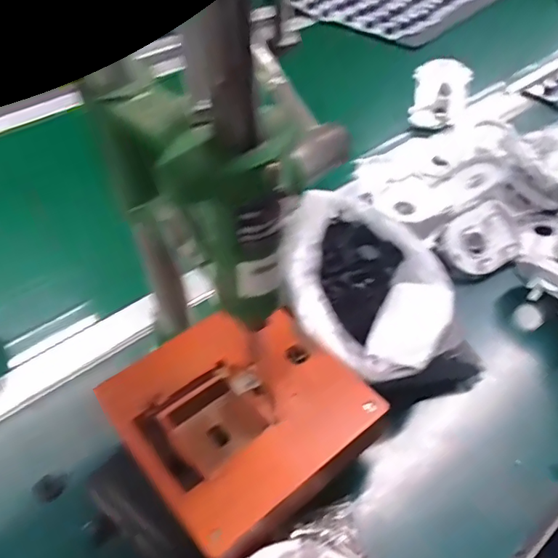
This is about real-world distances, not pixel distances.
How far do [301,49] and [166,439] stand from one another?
80.9 cm

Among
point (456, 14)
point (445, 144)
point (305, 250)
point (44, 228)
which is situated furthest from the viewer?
point (456, 14)

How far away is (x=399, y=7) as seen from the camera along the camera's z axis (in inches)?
37.41

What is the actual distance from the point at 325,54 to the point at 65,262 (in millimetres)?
563

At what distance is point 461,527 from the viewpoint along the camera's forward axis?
1.220 ft

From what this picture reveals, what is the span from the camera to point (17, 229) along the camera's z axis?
2.430 ft

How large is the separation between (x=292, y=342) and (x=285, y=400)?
0.05 m

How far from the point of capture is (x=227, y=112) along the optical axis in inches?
8.81

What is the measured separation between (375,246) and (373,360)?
0.504 feet

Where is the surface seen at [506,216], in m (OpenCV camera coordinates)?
(0.233, -0.063, 0.533)

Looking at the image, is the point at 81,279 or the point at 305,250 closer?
the point at 305,250

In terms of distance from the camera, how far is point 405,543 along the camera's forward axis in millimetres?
383

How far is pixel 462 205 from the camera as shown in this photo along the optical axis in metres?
0.56

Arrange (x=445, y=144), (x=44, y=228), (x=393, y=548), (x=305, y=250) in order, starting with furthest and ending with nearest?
(x=44, y=228)
(x=445, y=144)
(x=305, y=250)
(x=393, y=548)

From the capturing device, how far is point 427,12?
3.061ft

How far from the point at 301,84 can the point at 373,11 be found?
176 mm

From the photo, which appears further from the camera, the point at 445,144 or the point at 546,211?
the point at 445,144

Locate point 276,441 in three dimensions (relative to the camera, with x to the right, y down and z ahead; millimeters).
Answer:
(-2, 110, 351)

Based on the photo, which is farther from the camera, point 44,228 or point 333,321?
point 44,228

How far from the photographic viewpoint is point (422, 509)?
0.39m

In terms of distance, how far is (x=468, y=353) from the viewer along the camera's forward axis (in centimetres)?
43.9

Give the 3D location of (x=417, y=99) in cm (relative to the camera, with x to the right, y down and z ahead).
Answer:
(19.2, -24.8, 73.3)
